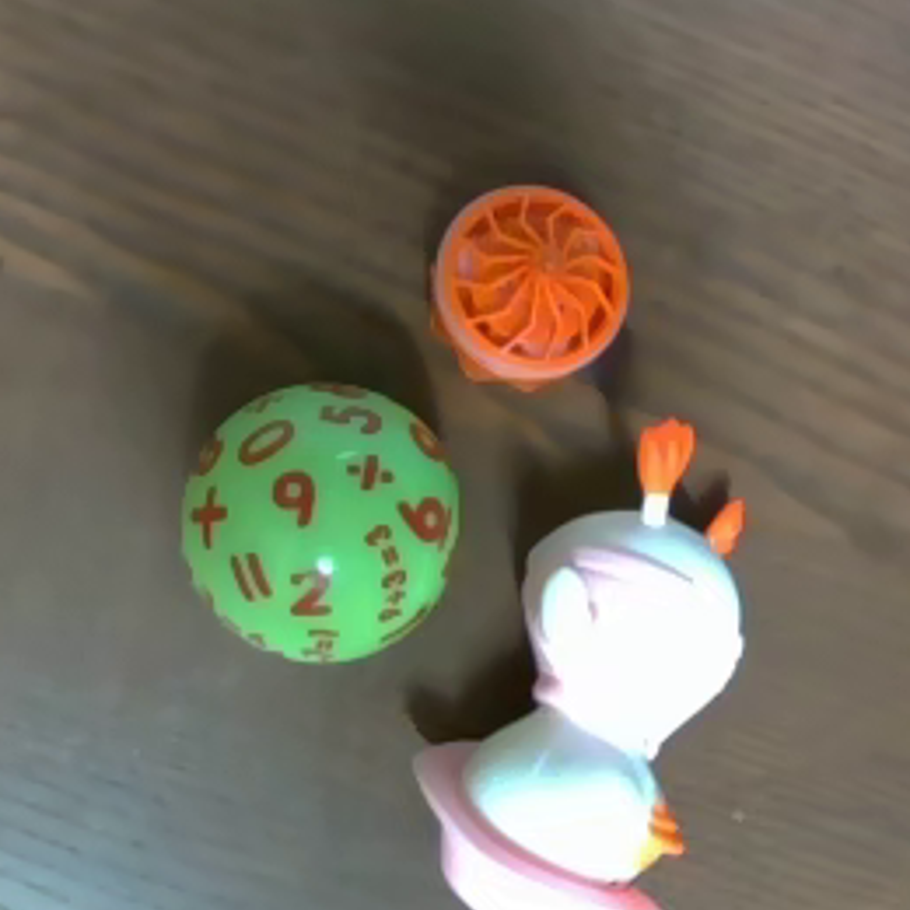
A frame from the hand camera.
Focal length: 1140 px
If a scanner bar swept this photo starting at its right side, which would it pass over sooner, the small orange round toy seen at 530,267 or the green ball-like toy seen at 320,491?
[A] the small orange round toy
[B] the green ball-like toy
A
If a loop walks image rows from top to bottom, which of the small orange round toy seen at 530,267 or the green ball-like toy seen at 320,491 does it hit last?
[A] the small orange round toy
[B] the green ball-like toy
B
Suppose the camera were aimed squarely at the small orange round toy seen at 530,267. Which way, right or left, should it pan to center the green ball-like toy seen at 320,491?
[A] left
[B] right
A
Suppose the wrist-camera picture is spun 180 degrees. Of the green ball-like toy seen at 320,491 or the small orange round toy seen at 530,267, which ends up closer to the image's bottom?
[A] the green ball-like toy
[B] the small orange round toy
B
